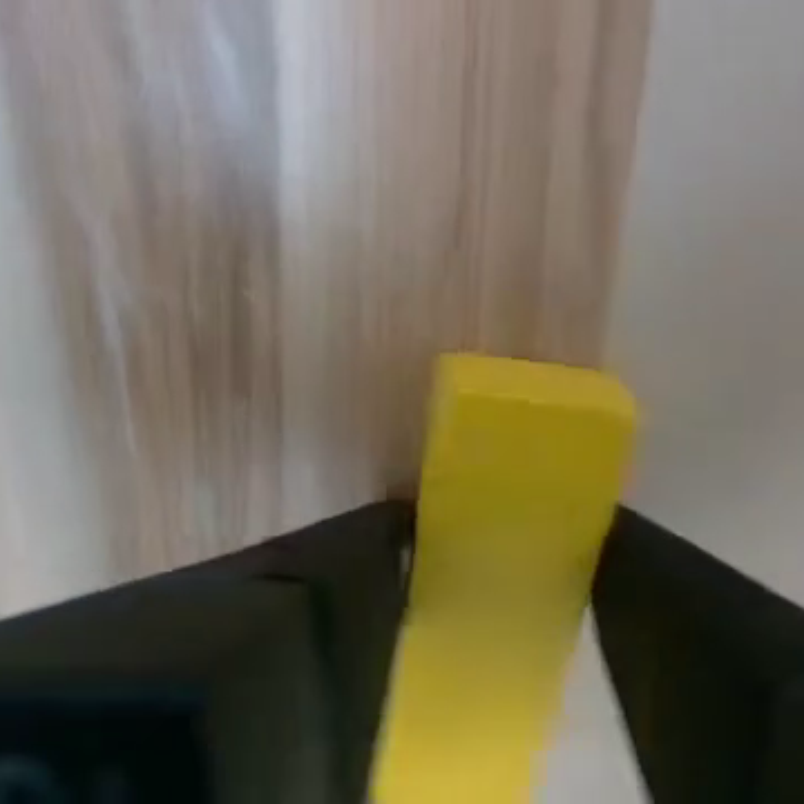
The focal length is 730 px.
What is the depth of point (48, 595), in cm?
11.5
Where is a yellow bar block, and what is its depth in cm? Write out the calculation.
Position in the image: (505, 557)
Edge pixels: (411, 574), (588, 602)
Apparent span = √((588 - 411)² + (602 - 574)²) = 179 px
Physical span ≈ 2.4 cm
Depth = focal length × physical span / apparent span = 730 × 2.4 / 179 = 9.8 cm
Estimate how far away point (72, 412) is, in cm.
10.3
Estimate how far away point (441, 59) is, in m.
0.085
